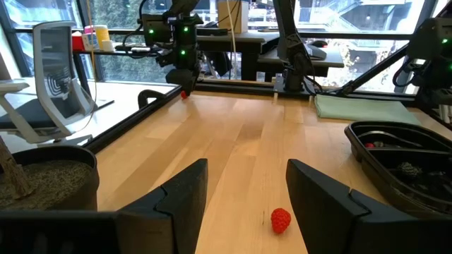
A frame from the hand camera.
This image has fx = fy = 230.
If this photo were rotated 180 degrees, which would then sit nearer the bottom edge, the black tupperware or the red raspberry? the black tupperware
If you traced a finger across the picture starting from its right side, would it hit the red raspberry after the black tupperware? yes
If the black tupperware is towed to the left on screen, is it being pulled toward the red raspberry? yes
